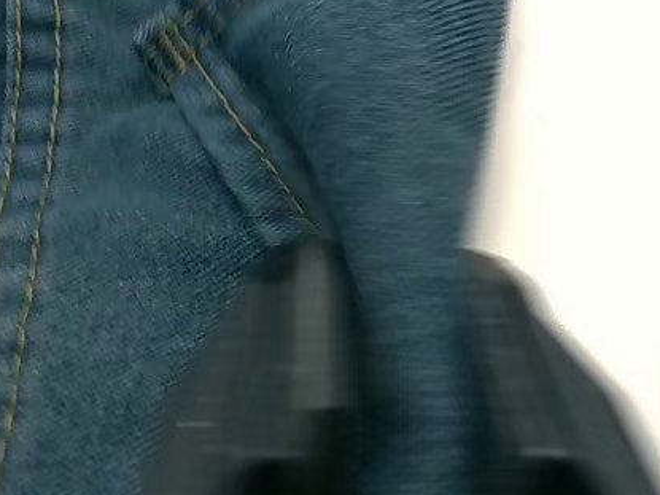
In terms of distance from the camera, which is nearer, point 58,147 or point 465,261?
point 465,261

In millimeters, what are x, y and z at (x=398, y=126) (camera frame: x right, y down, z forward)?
(10, -17, 88)

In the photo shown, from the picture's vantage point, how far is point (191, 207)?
10.4 centimetres

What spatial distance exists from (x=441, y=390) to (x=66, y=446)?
0.051 metres

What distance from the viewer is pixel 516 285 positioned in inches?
3.13

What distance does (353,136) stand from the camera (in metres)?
0.090

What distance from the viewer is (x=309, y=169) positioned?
0.330ft

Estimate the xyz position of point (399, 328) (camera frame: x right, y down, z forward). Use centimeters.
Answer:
(0.9, 1.0, 7.7)

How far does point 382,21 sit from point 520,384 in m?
0.061

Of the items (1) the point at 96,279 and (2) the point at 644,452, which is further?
(1) the point at 96,279

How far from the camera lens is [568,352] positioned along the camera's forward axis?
2.85 inches

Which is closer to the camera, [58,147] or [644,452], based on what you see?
[644,452]

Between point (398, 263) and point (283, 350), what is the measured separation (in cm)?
2.1

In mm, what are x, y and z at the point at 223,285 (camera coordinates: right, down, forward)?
(-16, 6, 95)

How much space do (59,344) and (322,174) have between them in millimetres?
46

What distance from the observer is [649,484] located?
62mm

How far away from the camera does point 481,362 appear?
0.067 m

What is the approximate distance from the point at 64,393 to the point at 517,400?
0.205 ft

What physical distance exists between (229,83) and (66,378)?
0.057 m

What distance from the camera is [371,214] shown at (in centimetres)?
8.4

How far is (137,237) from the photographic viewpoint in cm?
10.2
